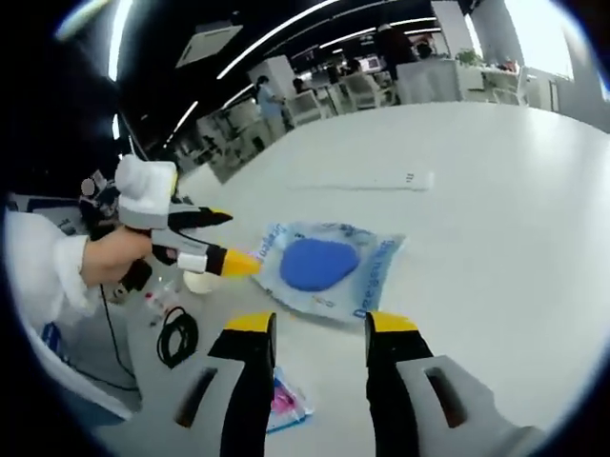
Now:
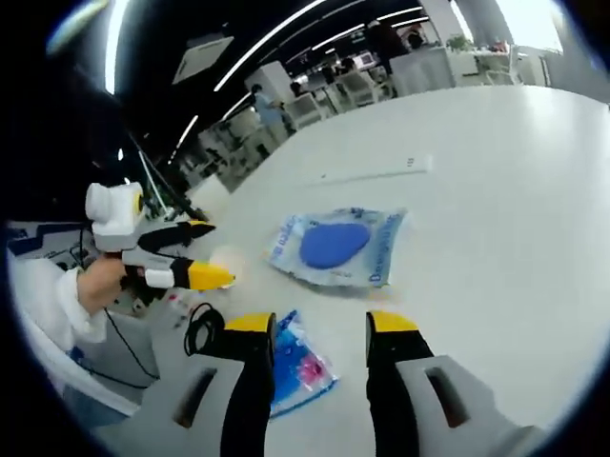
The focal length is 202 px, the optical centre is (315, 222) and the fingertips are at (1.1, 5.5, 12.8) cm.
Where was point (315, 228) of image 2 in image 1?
[299, 242]
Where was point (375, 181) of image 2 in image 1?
[370, 194]
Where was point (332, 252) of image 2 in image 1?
[315, 274]
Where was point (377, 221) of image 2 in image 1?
[369, 244]
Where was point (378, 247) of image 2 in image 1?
[368, 277]
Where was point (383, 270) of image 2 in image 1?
[371, 306]
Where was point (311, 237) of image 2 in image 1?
[293, 252]
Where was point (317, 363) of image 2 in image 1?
[289, 395]
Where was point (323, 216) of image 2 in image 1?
[310, 229]
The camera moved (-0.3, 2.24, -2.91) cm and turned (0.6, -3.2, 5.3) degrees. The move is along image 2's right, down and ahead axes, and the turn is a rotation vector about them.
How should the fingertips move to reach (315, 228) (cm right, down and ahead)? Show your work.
Match in image 1: (299, 242)
Lens distortion: small
Corrected for the turn = (299, 242) rotated by (-0.6, 3.2, -5.3) degrees = (312, 245)
Disparity in y = 245 − 228 = 17 px
Pixels from centre = 245 − 222 = 23 px
Depth = (focal length × move down − pixels from centre × move ahead) / disparity = (202 × 2.24 − 23 × (-2.91)) / 17 = (452.48 − (-66.93)) / 17 = 519.41 / 17 = 30.6 cm
Right of the camera = (x − centre x) × depth / focal length = (315 − 315) × 30.6 / 202 = 0.0 cm
Down from the camera = (y − centre y) × depth / focal length = (228 − 222) × 30.6 / 202 = 0.9 cm
Offset = (right, down, depth) − fingertips = (0.0, 0.9, 30.6) − (1.1, 5.5, 12.8) = (-1.1, -4.6, 17.8) cm
Is that point where the fingertips would close? no
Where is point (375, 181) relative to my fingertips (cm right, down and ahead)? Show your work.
Match in image 1: (370, 194)
Lens distortion: small
Corrected for the turn = (370, 194) rotated by (-0.6, 3.2, -5.3) degrees = (379, 190)
Disparity in y = 190 − 181 = 9 px, too small to triangulate
Depth by eye ≈ 34.4 cm
Right of the camera ≈ 10.6 cm
Down from the camera ≈ -7.4 cm
Offset = (right, down, depth) − fingertips = (10.6, -7.4, 34.4) − (1.1, 5.5, 12.8) = (9.5, -12.9, 21.6) cm
Is that point where the fingertips would close? no
